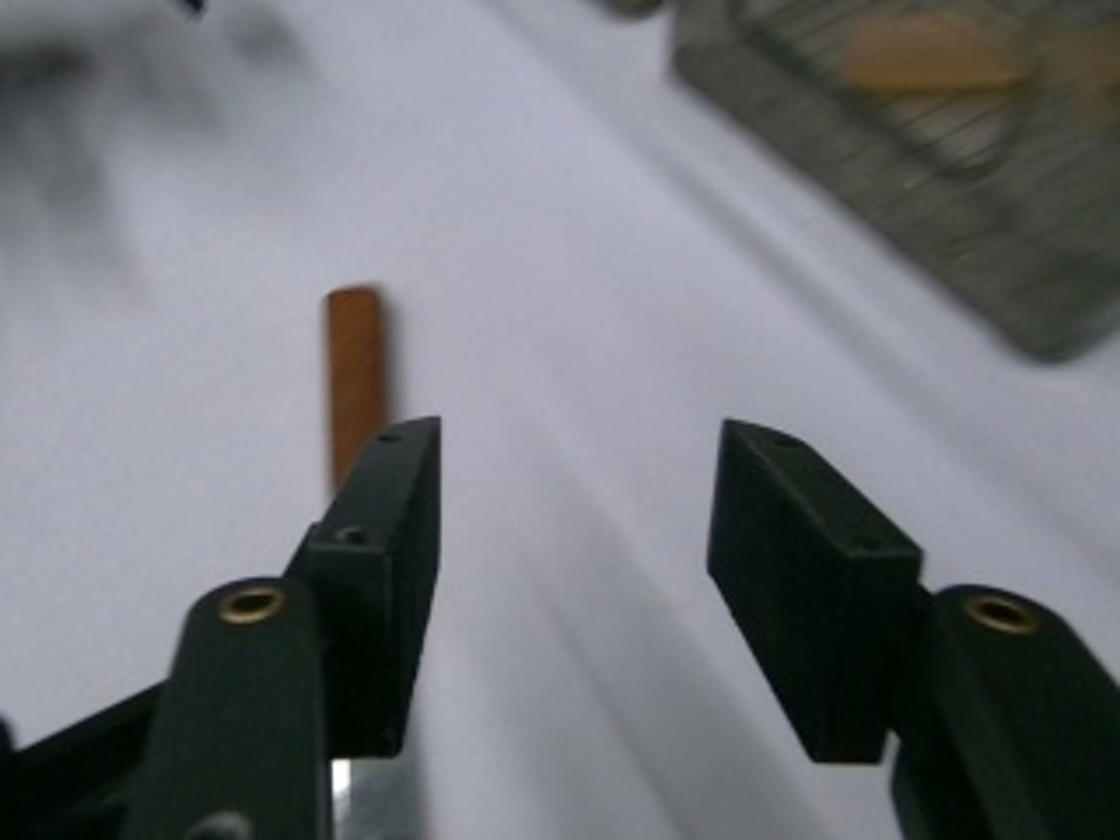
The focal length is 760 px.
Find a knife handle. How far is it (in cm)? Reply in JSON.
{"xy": [355, 358], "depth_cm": 18.9}
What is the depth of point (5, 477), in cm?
19.7
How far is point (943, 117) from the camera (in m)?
0.196
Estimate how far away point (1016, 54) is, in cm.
19.5
